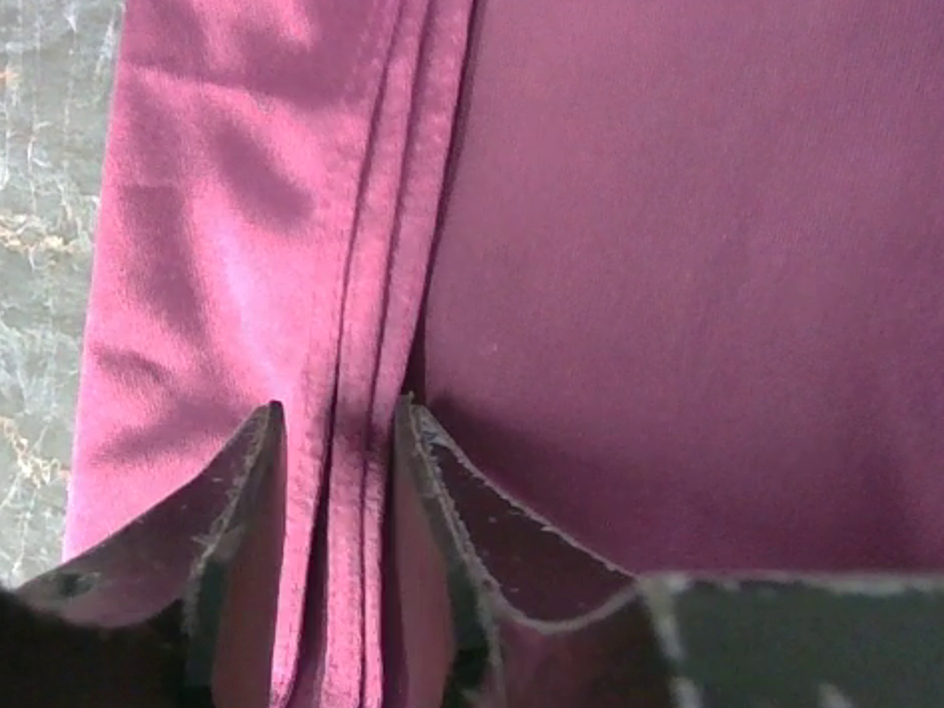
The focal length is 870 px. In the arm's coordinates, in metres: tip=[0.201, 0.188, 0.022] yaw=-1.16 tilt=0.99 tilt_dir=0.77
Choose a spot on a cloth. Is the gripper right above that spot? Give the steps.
Cloth: pixel (673, 122)
Where the gripper would land: (355, 420)
Offset right in the picture ≈ 0.054 m
Offset up in the picture ≈ 0.049 m
Picture right, in the arm's axes = (cos(yaw), sin(yaw)) = (cos(-1.16), sin(-1.16)) = (0.399, -0.917)
Picture up, in the arm's axes = (-sin(yaw), cos(yaw)) = (0.917, 0.399)
Move = offset right · picture right + offset up · picture up = 0.054 · (0.399, -0.917) + 0.049 · (0.917, 0.399) = (0.066, -0.030) m
Target = tip + move = (0.201, 0.188) + (0.066, -0.030) = (0.267, 0.158) m
Length of the move = √(0.066² + (-0.030)²) = 0.072 m
Lined up (within 0.02 m)? 0.072 ≥ 0.02, so no
